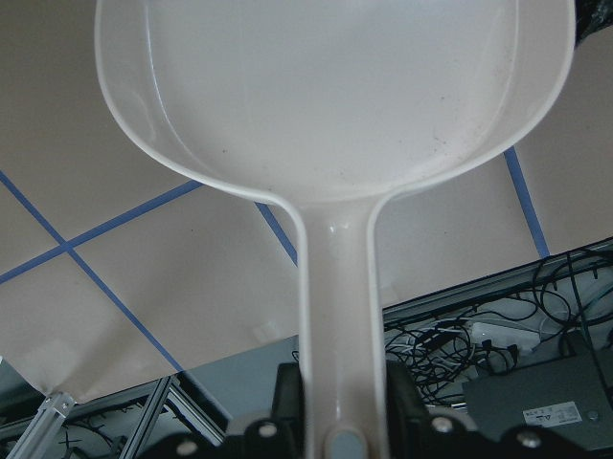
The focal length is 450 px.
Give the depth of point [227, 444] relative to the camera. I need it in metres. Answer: I'd say 0.114 metres.
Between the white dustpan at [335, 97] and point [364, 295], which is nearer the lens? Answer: Should be point [364, 295].
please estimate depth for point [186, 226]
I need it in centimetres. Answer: Its depth is about 54.2 centimetres.
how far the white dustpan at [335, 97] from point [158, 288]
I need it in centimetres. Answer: Roughly 45.7 centimetres.
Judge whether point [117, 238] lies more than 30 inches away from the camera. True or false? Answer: False.
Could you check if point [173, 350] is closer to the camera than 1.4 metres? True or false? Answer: True.
